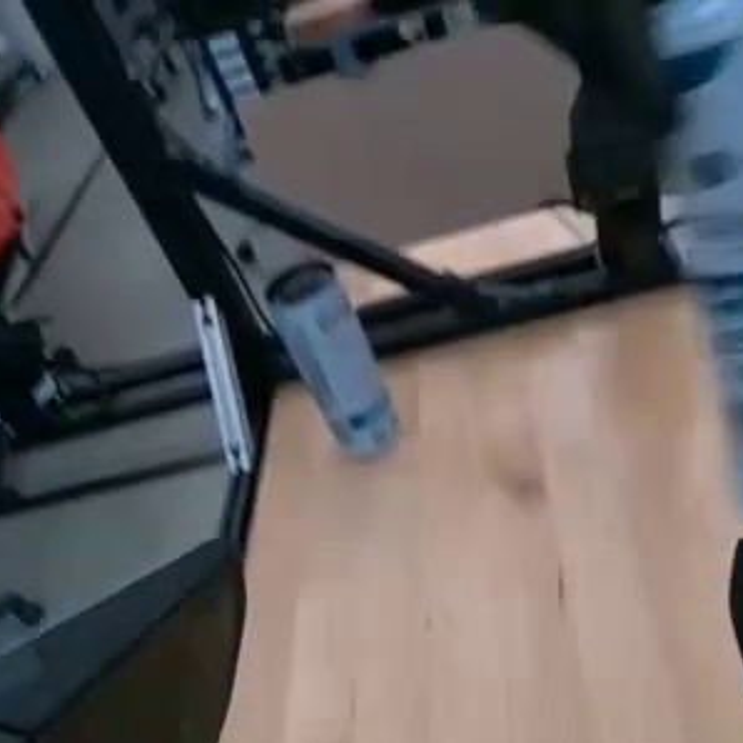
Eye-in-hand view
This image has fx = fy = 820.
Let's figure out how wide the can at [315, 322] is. Around 2.2 in
